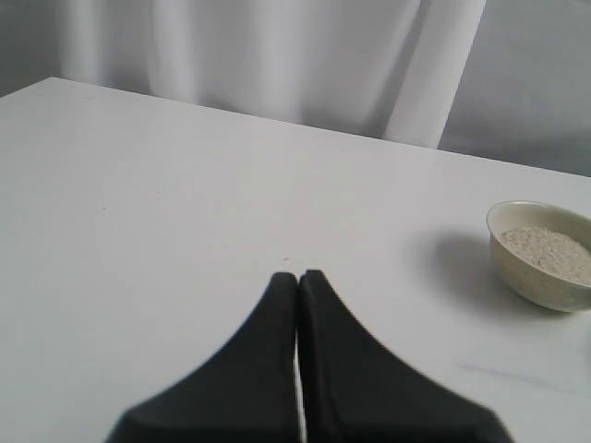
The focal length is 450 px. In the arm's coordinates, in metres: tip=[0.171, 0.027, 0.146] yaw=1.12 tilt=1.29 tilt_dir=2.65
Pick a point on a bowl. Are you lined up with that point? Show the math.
Bowl: at (545, 254)
Spot straight below the gripper: below the image
Error right in the image ≈ 0.249 m
Error up in the image ≈ 0.227 m
Image right, in the arm's axes = (cos(yaw), sin(yaw)) = (cos(1.12), sin(1.12)) = (0.436, 0.900)
Image up, in the arm's axes = (-sin(yaw), cos(yaw)) = (-0.900, 0.436)
Move = error right × image right + error up × image up = 0.249 × (0.436, 0.900) + 0.227 × (-0.900, 0.436) = (-0.096, 0.323) m
New position = tip + move = (0.171, 0.027) + (-0.096, 0.323) = (0.075, 0.350) m
Distance to move = √((-0.096)² + 0.323²) = 0.337 m
Lined up (within 0.02 m)? 0.337 ≥ 0.02, so no
